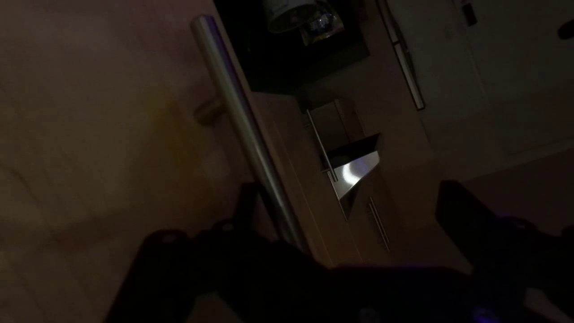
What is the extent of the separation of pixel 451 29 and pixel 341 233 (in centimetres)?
262.6

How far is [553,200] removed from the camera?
2.25m

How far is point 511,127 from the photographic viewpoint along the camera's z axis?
2811 millimetres

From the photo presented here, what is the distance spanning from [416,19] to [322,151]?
97.49 inches

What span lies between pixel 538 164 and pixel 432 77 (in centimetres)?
117.0

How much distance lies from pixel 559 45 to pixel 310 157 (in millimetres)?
2930

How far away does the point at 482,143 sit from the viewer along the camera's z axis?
288.2 centimetres

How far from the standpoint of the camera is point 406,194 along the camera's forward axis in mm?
2406

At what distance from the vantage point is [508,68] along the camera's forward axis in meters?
2.73

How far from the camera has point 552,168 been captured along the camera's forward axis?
8.882 feet

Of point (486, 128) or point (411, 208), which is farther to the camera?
point (486, 128)

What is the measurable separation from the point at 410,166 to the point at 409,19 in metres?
1.33

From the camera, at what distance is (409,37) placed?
2.83 metres

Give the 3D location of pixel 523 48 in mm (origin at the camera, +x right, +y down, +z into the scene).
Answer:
(1911, -929, 2679)

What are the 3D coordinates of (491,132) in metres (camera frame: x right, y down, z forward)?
(1.749, -0.261, 2.849)

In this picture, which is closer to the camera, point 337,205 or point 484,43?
point 337,205

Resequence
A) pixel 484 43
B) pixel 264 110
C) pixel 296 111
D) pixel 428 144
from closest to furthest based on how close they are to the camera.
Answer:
pixel 264 110, pixel 296 111, pixel 428 144, pixel 484 43

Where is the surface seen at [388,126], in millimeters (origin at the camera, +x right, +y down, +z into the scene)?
(710, -254, 2352)

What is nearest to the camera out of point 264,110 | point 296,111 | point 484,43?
point 264,110

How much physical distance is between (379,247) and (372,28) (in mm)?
1645

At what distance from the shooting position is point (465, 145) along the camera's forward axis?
114.66 inches

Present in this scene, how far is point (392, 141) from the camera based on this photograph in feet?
7.75

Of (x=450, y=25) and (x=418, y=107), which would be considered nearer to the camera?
(x=418, y=107)
